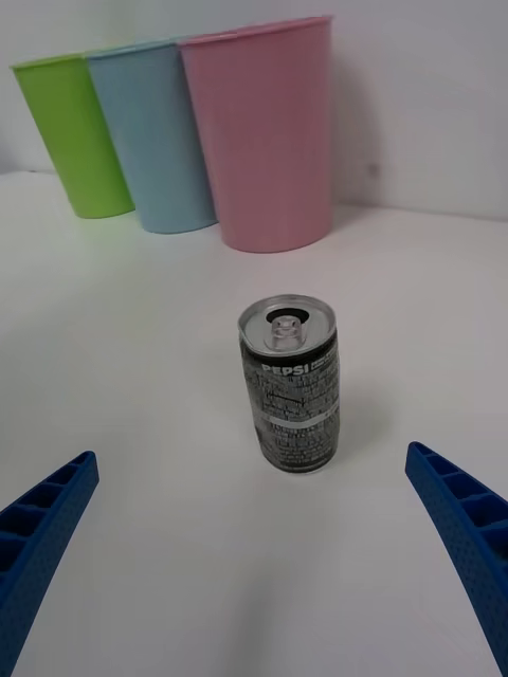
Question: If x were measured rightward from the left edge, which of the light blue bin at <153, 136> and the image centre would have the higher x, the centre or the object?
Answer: the centre

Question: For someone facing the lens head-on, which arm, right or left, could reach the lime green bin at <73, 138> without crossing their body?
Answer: right

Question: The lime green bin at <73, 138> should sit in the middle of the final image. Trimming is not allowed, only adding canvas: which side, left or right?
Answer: left

